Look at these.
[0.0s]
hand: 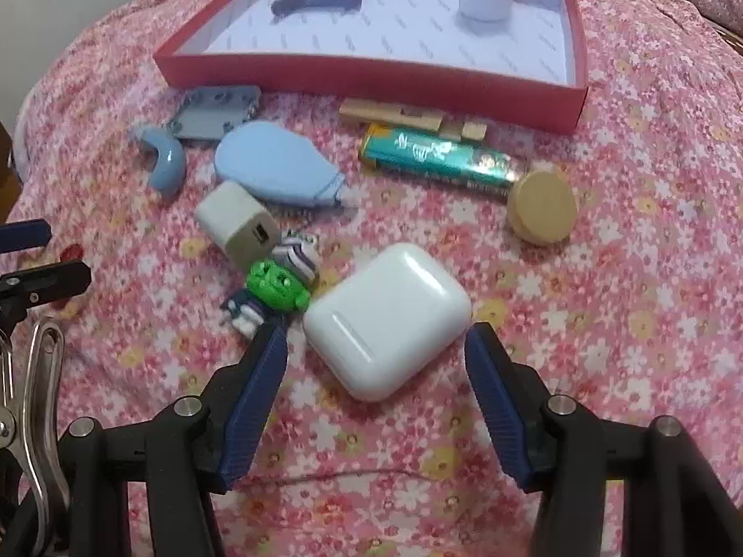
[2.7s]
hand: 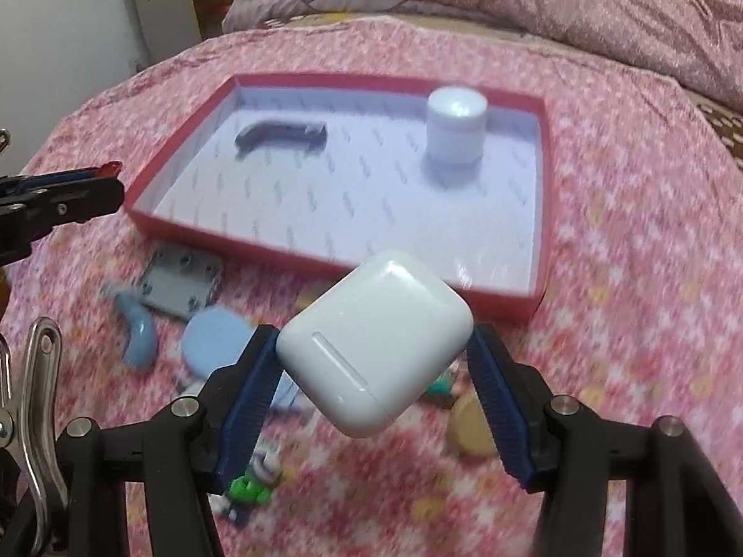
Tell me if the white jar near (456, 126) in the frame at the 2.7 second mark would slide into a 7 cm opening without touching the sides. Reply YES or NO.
YES.

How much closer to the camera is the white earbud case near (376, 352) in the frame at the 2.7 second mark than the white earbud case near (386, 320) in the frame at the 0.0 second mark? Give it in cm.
2.4

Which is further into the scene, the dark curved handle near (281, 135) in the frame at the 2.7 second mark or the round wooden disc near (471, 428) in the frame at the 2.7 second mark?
dark curved handle

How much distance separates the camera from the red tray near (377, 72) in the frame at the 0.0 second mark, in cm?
18.6

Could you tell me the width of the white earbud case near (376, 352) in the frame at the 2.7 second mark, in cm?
5.3

